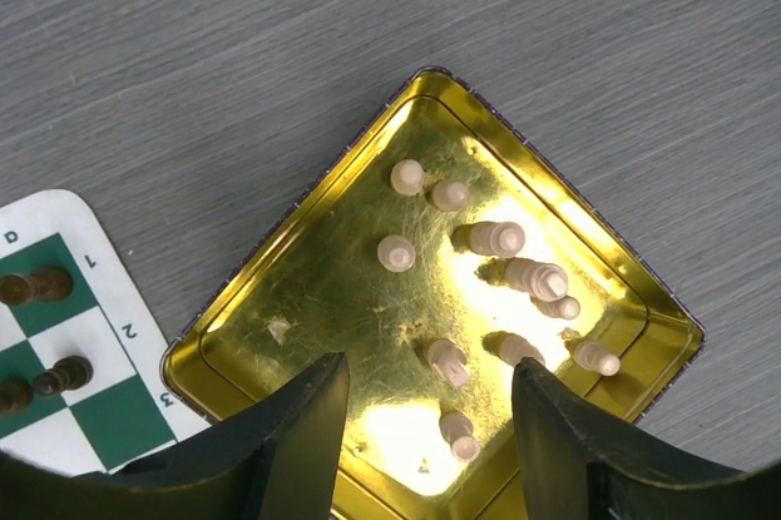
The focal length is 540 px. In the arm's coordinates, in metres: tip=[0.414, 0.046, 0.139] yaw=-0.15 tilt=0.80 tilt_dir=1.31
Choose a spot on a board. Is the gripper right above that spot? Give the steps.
Board: at (83, 432)
Going straight down, the gripper lands at: (404, 319)
Gap right in the image ~ -0.156 m
Gap up in the image ~ -0.053 m
Image right, in the arm's axes = (cos(yaw), sin(yaw)) = (cos(-0.15), sin(-0.15)) = (0.989, -0.149)
Image up, in the arm's axes = (-sin(yaw), cos(yaw)) = (0.149, 0.989)
Move = gap right * image right + gap up * image up = -0.156 * (0.989, -0.149) + (-0.053) * (0.149, 0.989) = (-0.162, -0.029) m
Goal = tip + move = (0.414, 0.046) + (-0.162, -0.029) = (0.252, 0.017) m
Length of the move = sqrt((-0.162)**2 + (-0.029)**2) = 0.165 m
Lined up (within 0.02 m)? 0.165 >= 0.02, so no
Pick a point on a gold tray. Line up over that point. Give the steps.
Gold tray: at (312, 301)
Going straight down, the gripper lands at: (404, 319)
Gap right in the image ~ -0.044 m
Gap up in the image ~ 0.010 m
Image right, in the arm's axes = (cos(yaw), sin(yaw)) = (cos(-0.15), sin(-0.15)) = (0.989, -0.149)
Image up, in the arm's axes = (-sin(yaw), cos(yaw)) = (0.149, 0.989)
Move = gap right * image right + gap up * image up = -0.044 * (0.989, -0.149) + 0.010 * (0.149, 0.989) = (-0.042, 0.016) m
Goal = tip + move = (0.414, 0.046) + (-0.042, 0.016) = (0.372, 0.062) m
Length of the move = sqrt((-0.042)**2 + 0.016**2) = 0.045 m
Lined up already (within 0.02 m)? 0.045 >= 0.02, so no
